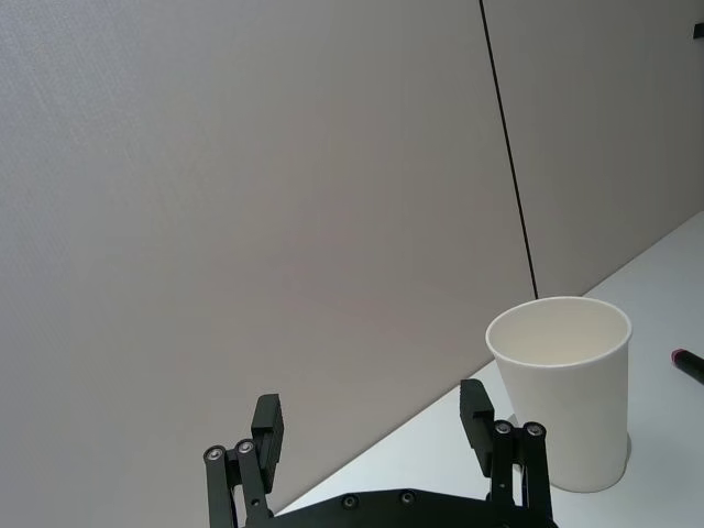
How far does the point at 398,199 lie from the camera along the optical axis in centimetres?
39.0

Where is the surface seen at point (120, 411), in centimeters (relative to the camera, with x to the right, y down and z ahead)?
(-16.1, 10.7, 29.6)

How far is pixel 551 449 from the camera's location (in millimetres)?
293

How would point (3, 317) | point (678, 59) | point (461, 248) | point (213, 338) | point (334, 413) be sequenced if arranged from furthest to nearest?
point (678, 59) > point (461, 248) > point (334, 413) > point (213, 338) > point (3, 317)

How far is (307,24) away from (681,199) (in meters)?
0.616

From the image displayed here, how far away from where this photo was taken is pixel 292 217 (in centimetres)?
34.2

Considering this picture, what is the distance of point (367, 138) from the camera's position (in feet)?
1.207

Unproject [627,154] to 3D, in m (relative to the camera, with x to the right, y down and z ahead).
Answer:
(0.355, -0.133, 0.557)

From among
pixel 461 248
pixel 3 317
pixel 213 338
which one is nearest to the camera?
pixel 3 317

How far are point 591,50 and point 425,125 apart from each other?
0.262 metres

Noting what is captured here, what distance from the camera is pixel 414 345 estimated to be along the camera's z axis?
41.8 cm

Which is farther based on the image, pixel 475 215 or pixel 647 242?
pixel 647 242

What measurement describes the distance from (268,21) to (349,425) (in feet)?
1.111

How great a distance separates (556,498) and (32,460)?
349 mm

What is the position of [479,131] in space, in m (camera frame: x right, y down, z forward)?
(0.124, -0.124, 0.428)

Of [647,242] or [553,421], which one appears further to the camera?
[647,242]

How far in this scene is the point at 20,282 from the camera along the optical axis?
25.9 cm

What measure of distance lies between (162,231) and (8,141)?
97 mm

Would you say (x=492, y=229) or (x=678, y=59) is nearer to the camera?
(x=492, y=229)

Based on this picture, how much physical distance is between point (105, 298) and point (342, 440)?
233 millimetres

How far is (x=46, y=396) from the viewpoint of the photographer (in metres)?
0.273

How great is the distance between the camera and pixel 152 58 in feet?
0.919

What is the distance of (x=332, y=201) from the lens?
35.8cm
